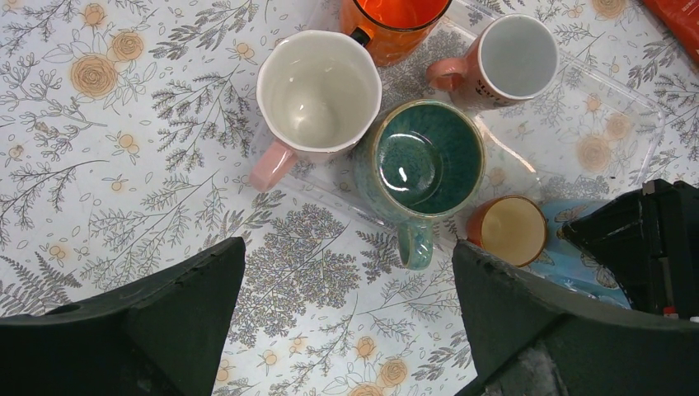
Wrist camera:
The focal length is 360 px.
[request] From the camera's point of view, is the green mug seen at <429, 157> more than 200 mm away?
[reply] yes
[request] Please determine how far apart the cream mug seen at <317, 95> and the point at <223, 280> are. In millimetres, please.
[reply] 233 mm
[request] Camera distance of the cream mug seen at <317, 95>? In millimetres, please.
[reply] 322 mm
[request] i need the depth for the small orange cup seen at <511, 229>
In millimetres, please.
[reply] 317 mm
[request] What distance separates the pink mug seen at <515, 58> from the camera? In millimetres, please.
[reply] 293 mm
